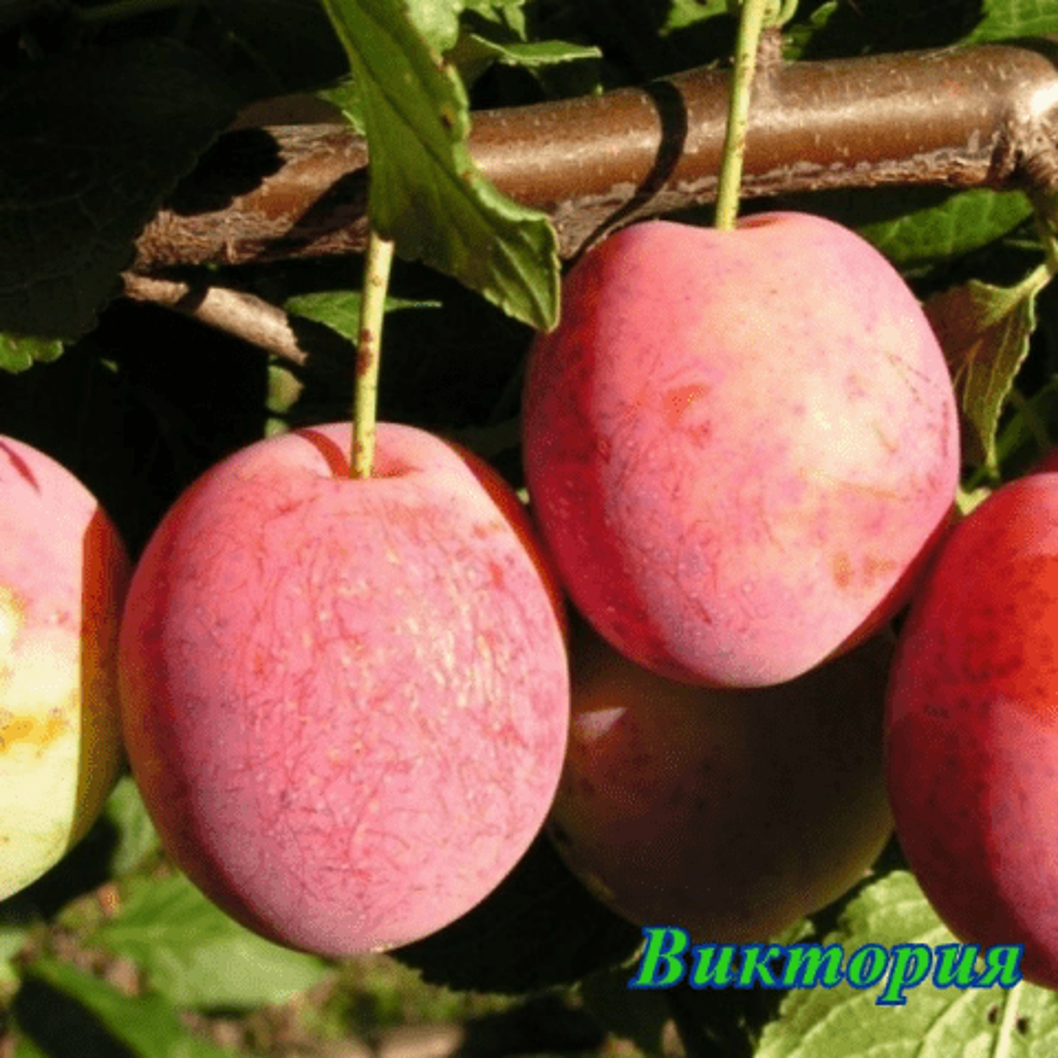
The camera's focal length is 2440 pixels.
I'm curious how long the plum stem at pixel (369, 353) is. (Unit: centimeters) Digits only.
=> 2.2
Judging by the image, how wide do you think the plum stem at pixel (369, 353) is in centimeters? Digits only.
=> 0.2
Can you estimate how wide the plum at pixel (344, 688) actually is in centimeters? Digits only.
=> 3.9
Planning a pinch grasp on the thin twig at pixel (223, 311): how wide is it in centimeters? Digits only.
=> 0.5
Depth of the plum at pixel (344, 688) from the viewer in centimeters? Digits only.
=> 21.1
Is the thin twig at pixel (223, 311) farther from the camera than the plum stem at pixel (369, 353), or is it the other way around?
=> thin twig
